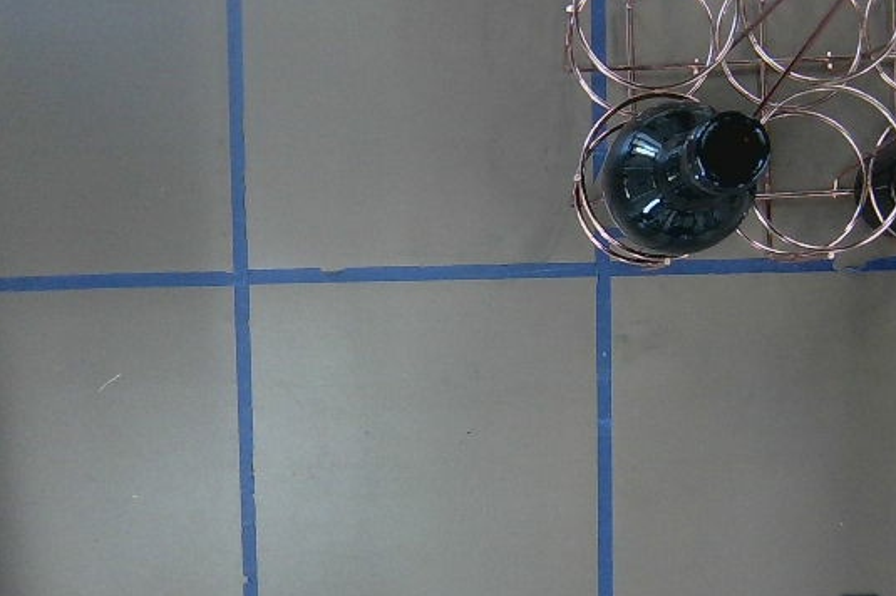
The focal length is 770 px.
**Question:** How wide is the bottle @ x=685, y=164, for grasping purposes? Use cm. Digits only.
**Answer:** 7.0

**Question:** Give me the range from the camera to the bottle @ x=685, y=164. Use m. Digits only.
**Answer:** 0.277

